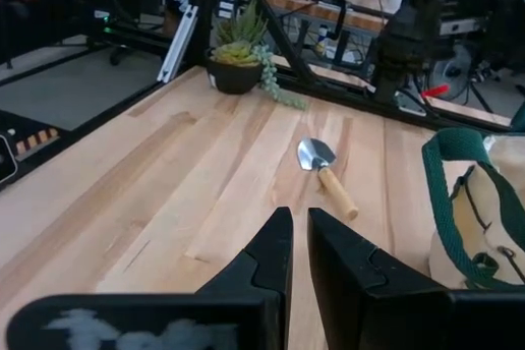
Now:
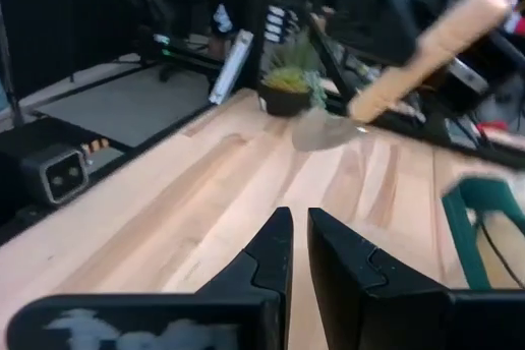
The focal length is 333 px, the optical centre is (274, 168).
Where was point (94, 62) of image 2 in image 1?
[33, 46]
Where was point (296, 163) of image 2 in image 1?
[248, 138]
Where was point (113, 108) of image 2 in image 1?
[59, 95]
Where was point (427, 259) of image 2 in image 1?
[378, 228]
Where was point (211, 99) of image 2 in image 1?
[158, 77]
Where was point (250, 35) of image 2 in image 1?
[195, 7]
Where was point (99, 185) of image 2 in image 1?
[32, 173]
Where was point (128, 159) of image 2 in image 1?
[68, 144]
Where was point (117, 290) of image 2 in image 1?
[56, 280]
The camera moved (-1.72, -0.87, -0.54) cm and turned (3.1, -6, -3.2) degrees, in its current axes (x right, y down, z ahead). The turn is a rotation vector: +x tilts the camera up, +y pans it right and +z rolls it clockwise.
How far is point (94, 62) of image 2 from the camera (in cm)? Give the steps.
Match in image 1: (33, 46)
Lens distortion: small
Without the rotation = (33, 46) rotated by (-3.1, 6, 3.2) degrees = (92, 62)
Shift in x = 92 - 94 = -2 px, too small to triangulate
Depth by eye ≈ 280.3 cm
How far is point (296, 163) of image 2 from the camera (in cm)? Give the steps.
Match in image 1: (248, 138)
Lens distortion: small
Without the rotation = (248, 138) rotated by (-3.1, 6, 3.2) degrees = (284, 156)
Shift in x = 284 - 296 = -12 px
Pixels from centre = 284 - 274 = 10 px
Depth = (focal length × move right - pixels from centre × move ahead) / shift = (333 × (-1.72) - 10 × (-0.54)) / (-12) = (-572.76 - (-5.4)) / (-12) = -567.36 / (-12) = 47.3 cm
